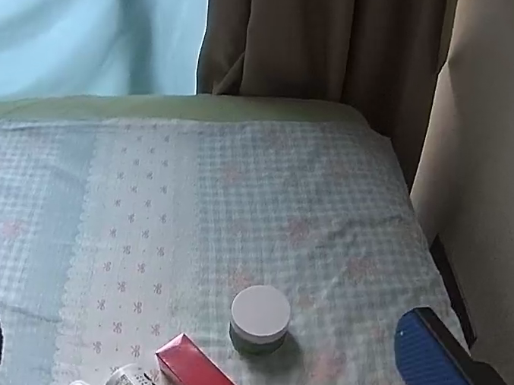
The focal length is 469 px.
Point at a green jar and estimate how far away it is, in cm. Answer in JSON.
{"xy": [260, 319], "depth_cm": 46.7}
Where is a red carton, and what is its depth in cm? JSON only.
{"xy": [199, 377], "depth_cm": 43.2}
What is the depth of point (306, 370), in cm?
46.5
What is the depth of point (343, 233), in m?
0.605
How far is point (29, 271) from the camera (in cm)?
57.4
